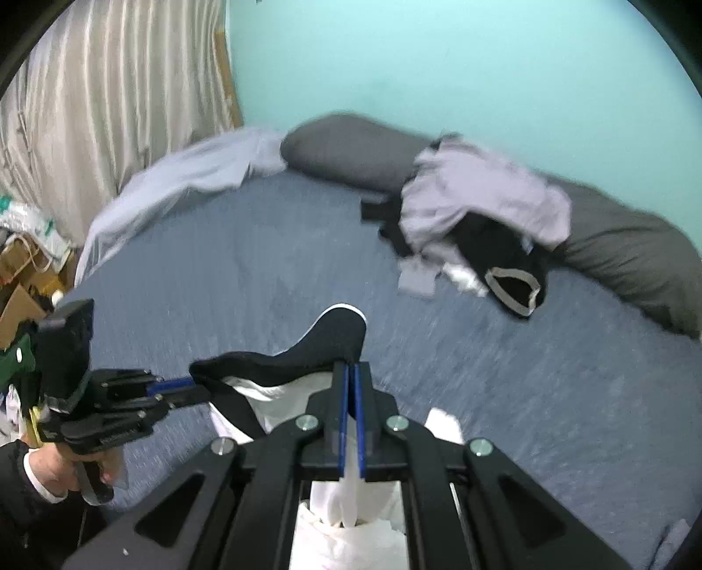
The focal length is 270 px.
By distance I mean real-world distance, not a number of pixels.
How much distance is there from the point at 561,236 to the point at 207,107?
205.8cm

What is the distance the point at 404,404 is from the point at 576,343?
1.409 ft

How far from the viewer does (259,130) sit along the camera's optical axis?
127.2cm

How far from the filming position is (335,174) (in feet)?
3.041

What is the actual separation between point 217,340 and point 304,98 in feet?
4.445

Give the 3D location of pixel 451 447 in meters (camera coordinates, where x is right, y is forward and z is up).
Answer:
(0.033, 0.072, -0.047)

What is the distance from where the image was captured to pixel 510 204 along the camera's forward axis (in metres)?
0.528

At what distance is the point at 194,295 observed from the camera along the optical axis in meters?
0.559

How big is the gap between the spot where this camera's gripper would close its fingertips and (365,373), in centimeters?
1.5

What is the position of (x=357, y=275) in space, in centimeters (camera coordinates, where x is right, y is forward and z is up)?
(2.0, 60.1, 5.4)

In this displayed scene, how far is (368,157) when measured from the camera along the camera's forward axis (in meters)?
0.854

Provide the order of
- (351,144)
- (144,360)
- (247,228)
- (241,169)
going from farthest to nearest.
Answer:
(241,169) > (351,144) > (247,228) > (144,360)

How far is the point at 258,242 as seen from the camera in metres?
0.710

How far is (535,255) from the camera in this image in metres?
0.550

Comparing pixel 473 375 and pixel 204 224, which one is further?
pixel 204 224

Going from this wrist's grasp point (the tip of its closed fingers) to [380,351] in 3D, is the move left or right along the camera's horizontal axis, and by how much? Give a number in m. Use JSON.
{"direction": "right", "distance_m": 0.054}

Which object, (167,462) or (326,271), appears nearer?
(167,462)

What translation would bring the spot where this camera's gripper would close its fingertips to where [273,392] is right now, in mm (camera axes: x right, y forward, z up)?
(-50, 33, -24)

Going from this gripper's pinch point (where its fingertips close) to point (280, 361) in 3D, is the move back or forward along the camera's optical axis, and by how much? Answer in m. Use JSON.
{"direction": "forward", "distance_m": 0.023}

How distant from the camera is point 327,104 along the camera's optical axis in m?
1.107

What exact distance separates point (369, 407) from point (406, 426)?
0.66 inches

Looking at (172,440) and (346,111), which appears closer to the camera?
(172,440)

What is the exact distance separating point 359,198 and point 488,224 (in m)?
0.479

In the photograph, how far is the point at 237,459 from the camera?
65mm

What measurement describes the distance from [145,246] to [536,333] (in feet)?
3.761

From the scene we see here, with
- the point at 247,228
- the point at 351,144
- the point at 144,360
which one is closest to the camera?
the point at 144,360

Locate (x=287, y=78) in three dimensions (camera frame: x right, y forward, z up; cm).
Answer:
(-34.5, 111.0, 124.7)
